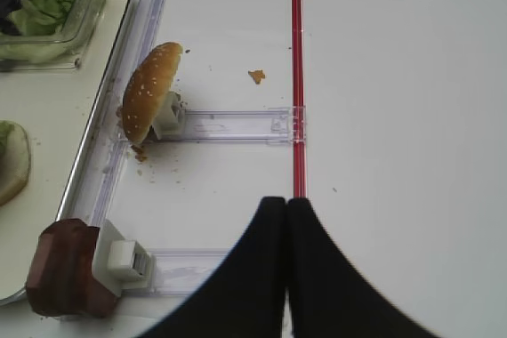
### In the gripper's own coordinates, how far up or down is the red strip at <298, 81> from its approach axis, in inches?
Down by 2.4 inches.

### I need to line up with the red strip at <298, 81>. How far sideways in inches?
Right by 0.5 inches.

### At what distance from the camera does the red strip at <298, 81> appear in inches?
17.4 inches.

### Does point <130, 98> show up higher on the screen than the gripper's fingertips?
Yes.

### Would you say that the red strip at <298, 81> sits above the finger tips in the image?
Yes.

